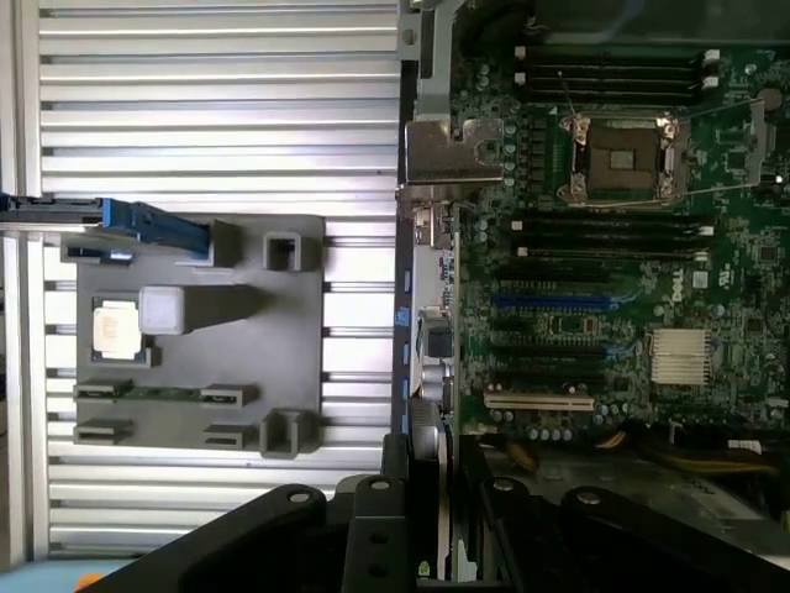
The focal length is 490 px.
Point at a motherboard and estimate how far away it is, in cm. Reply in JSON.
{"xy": [619, 274], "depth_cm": 39.2}
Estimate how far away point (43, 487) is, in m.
0.443
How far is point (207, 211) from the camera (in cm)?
42.7
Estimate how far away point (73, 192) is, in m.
0.434
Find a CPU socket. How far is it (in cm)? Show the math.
Pixel: (626, 163)
Opposite edges: (570, 160), (680, 160)
Size in pixels = 680 - 570 = 110 px
Physical size ≈ 8.4 cm
Depth = focal length * physical size / size in pixels = 490 * 8.4 / 110 = 37.4 cm
